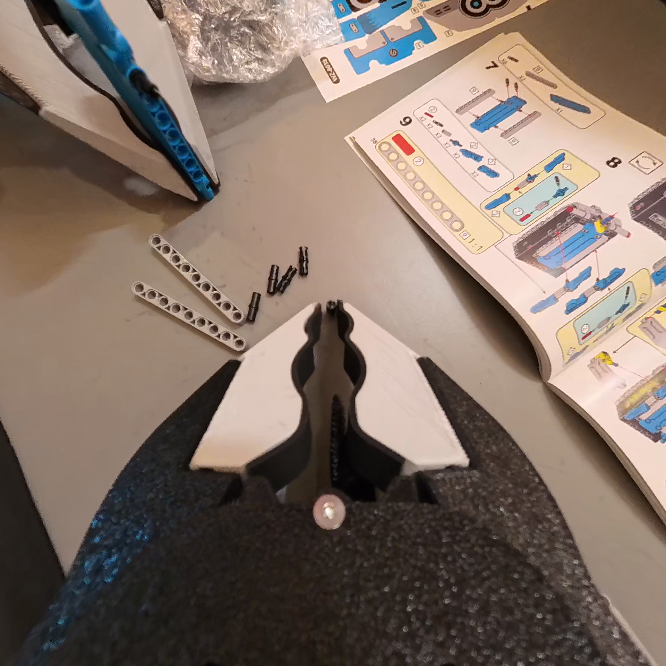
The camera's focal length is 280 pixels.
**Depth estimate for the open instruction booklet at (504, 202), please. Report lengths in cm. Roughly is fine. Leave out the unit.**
15

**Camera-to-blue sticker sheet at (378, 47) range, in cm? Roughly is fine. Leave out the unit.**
18

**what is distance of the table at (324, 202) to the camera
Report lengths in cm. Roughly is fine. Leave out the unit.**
17

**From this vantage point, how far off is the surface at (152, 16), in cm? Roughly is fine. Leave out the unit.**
12

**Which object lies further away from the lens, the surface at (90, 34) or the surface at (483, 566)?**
surface at (90, 34)

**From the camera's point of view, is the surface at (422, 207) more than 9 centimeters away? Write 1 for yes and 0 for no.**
1

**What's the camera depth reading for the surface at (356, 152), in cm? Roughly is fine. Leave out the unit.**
17

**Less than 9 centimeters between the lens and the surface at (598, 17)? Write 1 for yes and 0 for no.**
0

